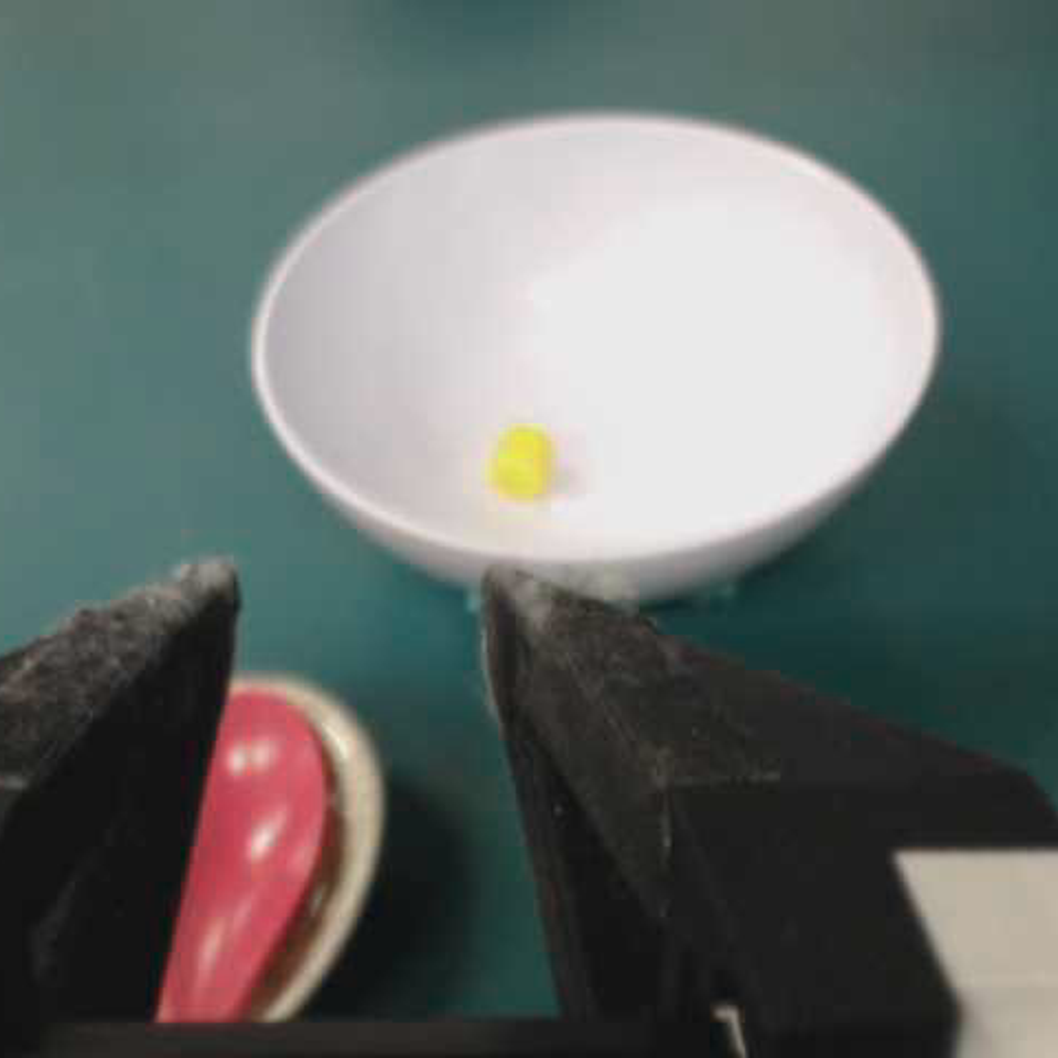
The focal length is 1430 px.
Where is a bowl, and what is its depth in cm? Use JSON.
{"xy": [596, 340], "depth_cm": 39.5}
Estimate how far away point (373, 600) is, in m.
0.364
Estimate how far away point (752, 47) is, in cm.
52.2
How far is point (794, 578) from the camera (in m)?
0.356
